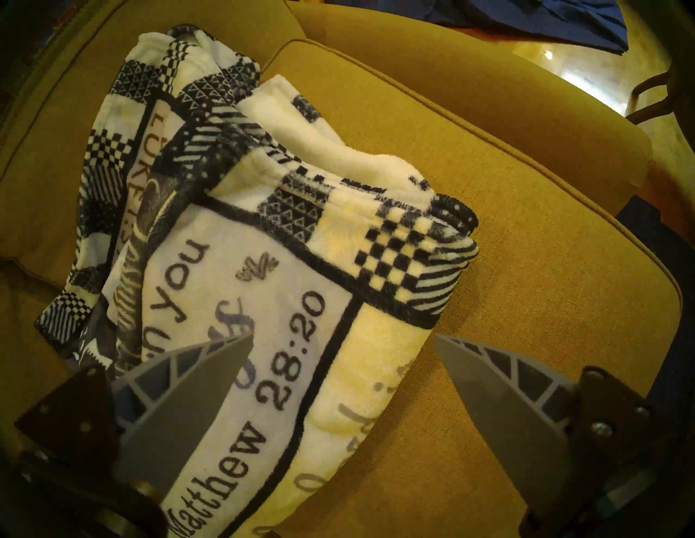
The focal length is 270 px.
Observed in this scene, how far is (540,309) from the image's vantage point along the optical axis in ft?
0.758

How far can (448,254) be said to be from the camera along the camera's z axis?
0.591 ft

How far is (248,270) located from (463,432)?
0.242m

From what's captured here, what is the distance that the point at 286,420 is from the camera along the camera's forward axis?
174 millimetres

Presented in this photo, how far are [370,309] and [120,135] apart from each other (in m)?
0.373

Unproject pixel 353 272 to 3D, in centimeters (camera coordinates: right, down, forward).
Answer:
(0.8, 0.5, 19.4)

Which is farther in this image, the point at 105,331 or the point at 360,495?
the point at 105,331

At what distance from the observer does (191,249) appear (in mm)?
183

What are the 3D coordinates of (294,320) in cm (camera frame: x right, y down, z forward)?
(-3.5, 3.9, 19.0)

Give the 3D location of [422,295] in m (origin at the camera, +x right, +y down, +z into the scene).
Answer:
(0.056, 0.020, 0.184)

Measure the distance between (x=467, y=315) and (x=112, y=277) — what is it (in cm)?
43.2

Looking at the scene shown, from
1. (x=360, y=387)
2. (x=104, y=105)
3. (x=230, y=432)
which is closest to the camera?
(x=230, y=432)

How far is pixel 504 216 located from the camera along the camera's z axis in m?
0.254

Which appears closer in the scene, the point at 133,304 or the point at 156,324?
the point at 156,324

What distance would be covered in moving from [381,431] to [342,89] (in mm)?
383

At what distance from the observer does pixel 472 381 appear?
0.277 feet

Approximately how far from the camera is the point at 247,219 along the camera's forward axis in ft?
0.644

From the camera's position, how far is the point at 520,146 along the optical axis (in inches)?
13.04

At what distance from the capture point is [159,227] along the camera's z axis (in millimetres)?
180

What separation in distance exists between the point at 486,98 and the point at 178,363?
1.466 feet

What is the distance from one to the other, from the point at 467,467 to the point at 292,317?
0.738ft

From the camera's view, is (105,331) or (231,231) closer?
(231,231)

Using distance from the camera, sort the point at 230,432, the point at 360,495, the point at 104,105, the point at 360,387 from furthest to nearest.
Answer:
the point at 104,105, the point at 360,495, the point at 360,387, the point at 230,432
